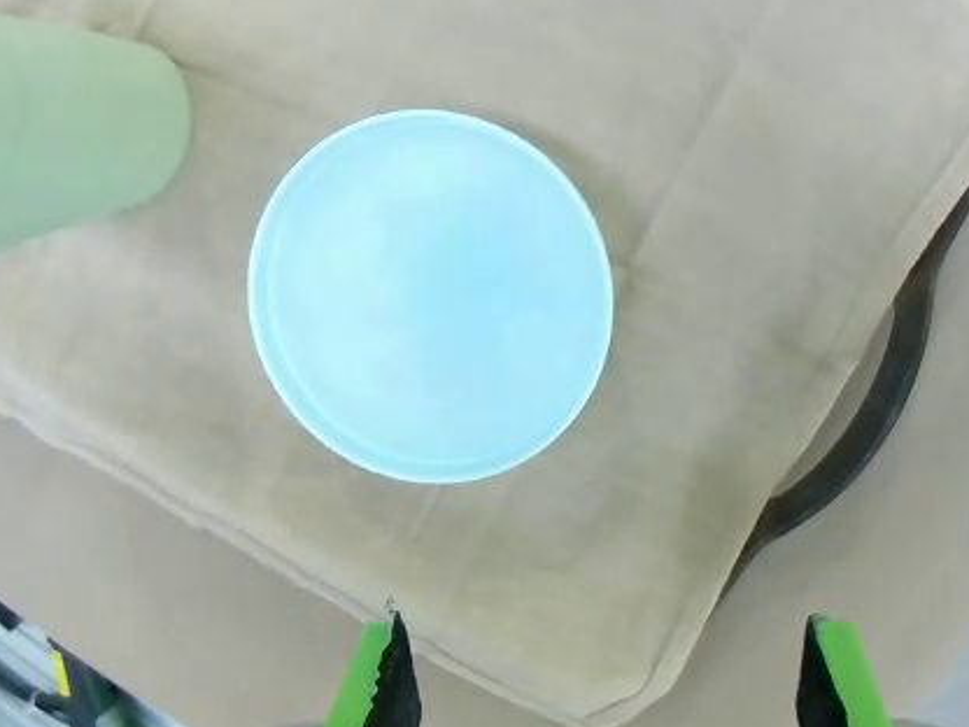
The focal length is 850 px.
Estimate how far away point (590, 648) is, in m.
0.318
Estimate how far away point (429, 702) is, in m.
0.359
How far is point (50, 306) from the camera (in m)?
0.297
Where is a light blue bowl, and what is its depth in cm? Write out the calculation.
Pixel: (432, 269)
Edge pixels: (429, 110), (429, 481)
Size in the image = 481 − 110 = 371 px
Real size ≈ 11.3 cm
Distance = focal length × real size / size in the image = 850 × 11.3 / 371 = 25.9 cm
